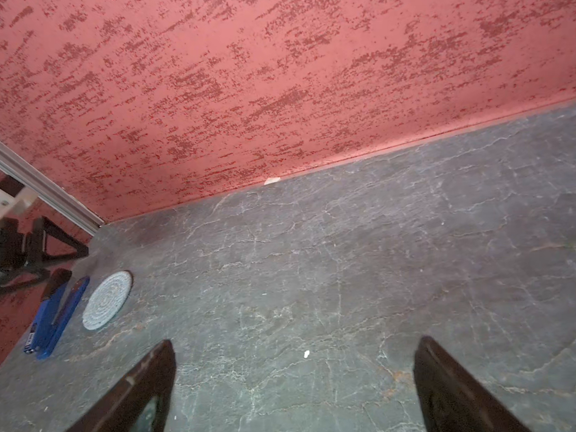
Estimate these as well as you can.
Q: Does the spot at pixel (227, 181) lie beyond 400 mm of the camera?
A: Yes
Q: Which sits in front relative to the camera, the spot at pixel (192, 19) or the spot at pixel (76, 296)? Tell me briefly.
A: I'd say the spot at pixel (192, 19).
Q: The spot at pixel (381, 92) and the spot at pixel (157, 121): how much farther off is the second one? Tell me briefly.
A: Roughly 106 mm farther from the camera.
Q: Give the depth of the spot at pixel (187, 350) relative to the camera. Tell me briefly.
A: Roughly 384 mm from the viewpoint.
